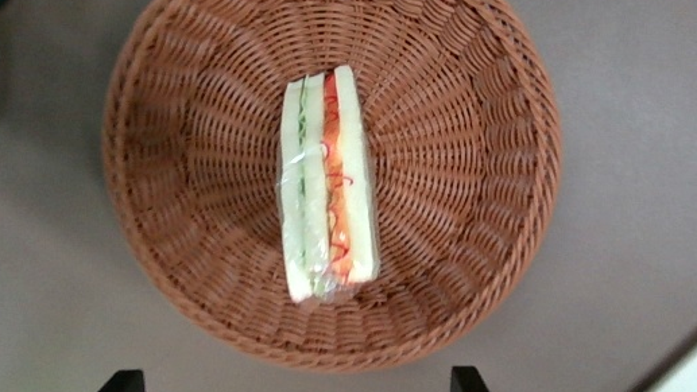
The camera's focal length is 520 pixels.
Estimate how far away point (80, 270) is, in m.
0.419
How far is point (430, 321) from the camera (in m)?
0.368
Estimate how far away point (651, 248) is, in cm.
40.0
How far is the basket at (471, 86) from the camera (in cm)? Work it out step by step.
Real size: about 28.7 cm
Edges: (131, 247), (532, 46)
Size in the image = sqrt((532 - 131)^2 + (247 - 46)^2) = 449 px
Depth = focal length * real size / size in the image = 520 * 28.7 / 449 = 33.2 cm
